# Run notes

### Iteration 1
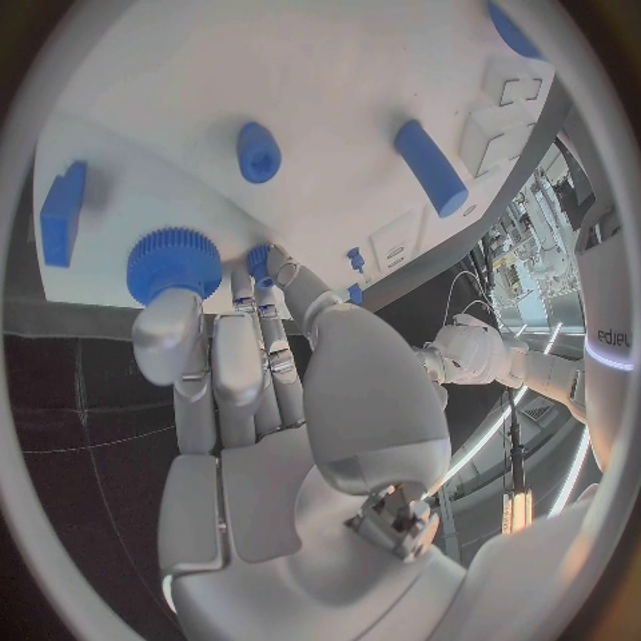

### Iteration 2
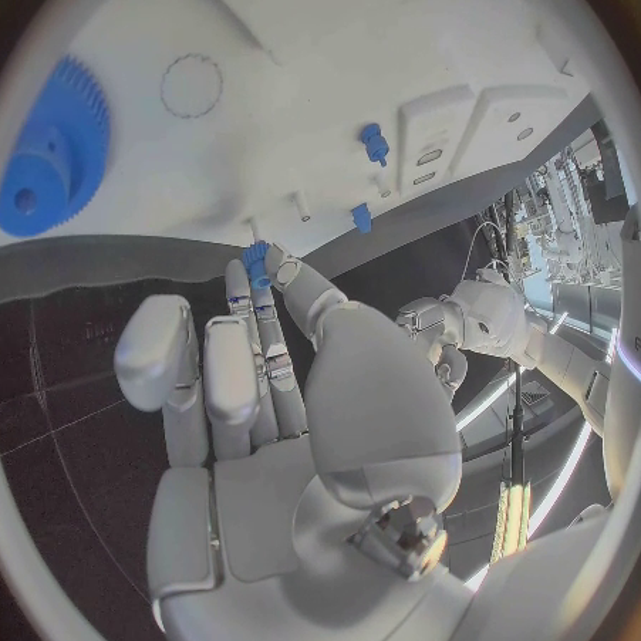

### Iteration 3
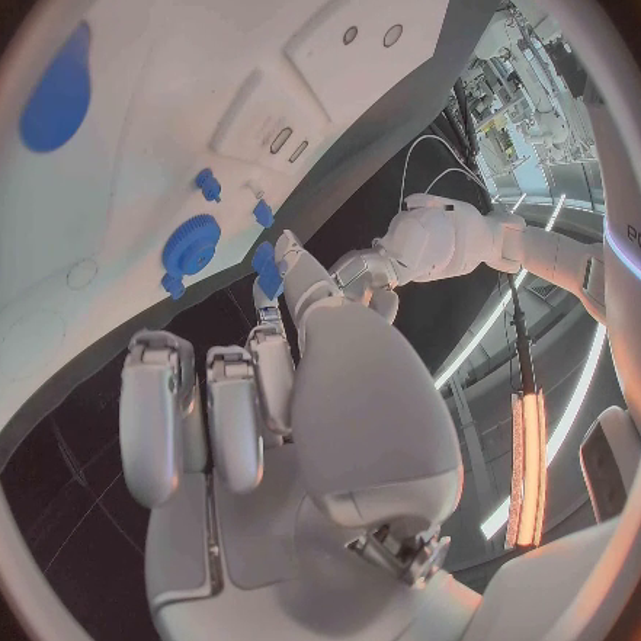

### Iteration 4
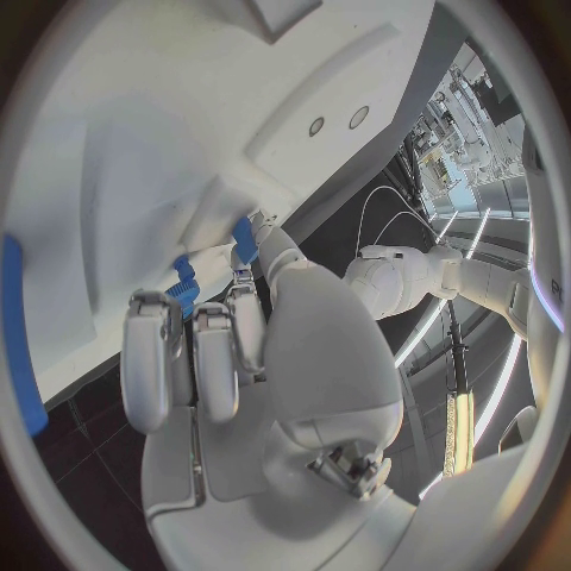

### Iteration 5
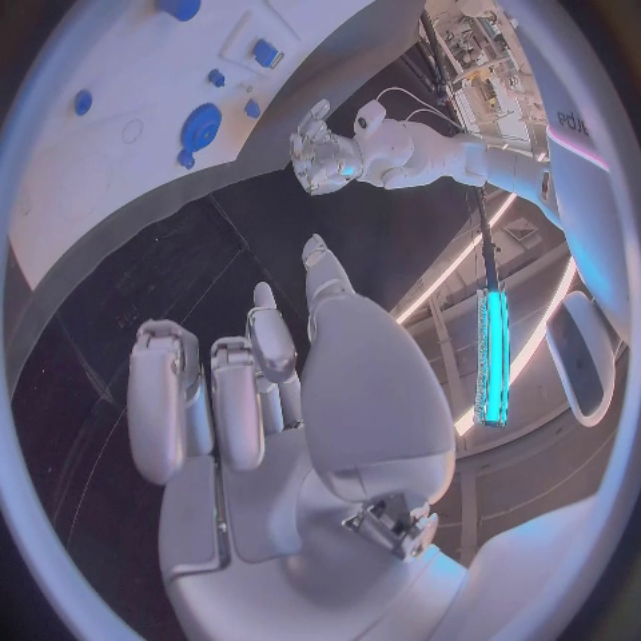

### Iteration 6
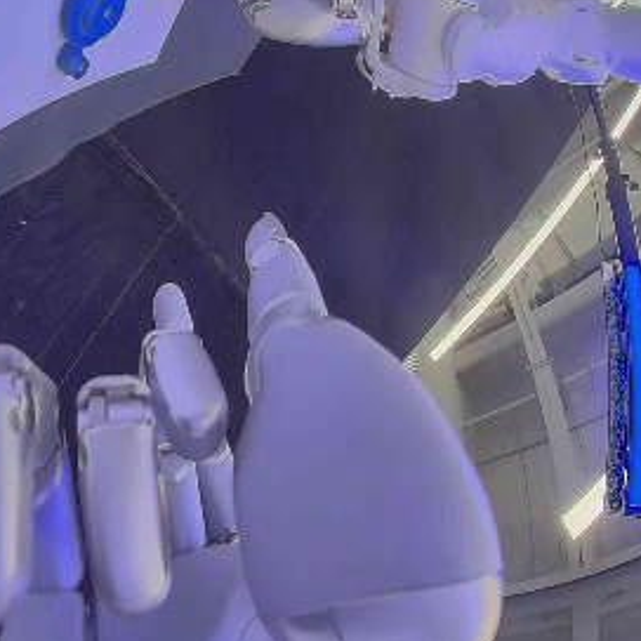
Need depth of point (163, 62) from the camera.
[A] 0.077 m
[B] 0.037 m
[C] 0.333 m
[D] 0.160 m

[C]

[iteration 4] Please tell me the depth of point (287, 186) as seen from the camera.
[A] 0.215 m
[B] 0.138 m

[B]

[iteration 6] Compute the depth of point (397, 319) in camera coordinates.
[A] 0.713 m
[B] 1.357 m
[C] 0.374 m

[B]

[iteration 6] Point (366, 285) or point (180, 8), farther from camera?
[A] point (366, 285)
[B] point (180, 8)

[A]

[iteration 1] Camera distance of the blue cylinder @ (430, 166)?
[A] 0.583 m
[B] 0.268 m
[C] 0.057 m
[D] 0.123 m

[C]

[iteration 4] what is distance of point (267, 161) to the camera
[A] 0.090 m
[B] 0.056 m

[A]

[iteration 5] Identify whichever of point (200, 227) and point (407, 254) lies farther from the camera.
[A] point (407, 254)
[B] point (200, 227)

[A]

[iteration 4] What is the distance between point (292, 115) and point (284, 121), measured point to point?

0.005 m

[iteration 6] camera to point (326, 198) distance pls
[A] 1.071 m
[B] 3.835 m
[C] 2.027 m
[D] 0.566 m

[A]

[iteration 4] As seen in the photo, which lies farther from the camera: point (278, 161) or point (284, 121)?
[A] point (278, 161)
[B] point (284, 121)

[A]

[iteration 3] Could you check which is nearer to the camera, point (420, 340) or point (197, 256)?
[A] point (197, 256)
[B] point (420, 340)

[A]

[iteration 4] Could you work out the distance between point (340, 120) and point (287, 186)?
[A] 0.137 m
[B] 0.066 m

[B]

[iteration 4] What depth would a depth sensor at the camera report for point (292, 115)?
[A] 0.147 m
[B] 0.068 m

[B]

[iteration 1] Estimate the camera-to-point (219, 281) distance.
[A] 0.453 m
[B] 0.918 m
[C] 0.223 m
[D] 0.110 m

[D]

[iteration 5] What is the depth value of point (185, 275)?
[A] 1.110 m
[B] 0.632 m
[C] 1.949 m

[B]

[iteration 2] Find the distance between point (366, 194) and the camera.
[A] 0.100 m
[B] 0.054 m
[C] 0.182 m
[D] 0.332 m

[C]

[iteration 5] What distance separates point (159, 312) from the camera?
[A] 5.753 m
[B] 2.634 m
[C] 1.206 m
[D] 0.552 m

[D]

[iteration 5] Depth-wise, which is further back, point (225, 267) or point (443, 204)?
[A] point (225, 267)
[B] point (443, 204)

[B]

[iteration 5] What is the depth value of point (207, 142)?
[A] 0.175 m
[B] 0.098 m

[A]

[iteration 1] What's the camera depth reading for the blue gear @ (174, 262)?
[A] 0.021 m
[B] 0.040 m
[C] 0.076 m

[C]

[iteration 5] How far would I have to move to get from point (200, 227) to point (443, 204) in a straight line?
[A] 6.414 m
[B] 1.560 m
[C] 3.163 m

[B]

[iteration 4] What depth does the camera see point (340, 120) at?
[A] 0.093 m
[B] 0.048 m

[A]

